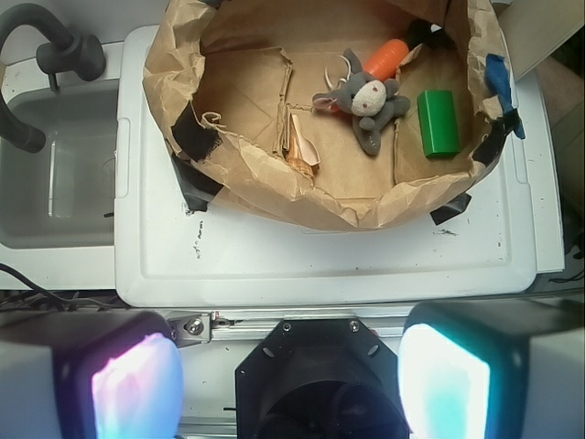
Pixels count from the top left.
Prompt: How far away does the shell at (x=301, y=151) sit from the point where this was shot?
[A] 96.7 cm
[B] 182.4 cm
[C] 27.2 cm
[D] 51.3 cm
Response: [C]

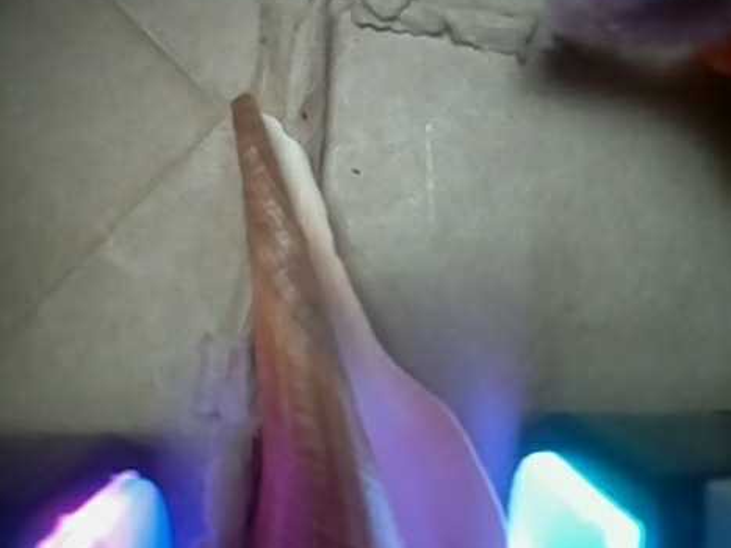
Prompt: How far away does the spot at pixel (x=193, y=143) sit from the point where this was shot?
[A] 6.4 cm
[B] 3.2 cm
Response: [A]

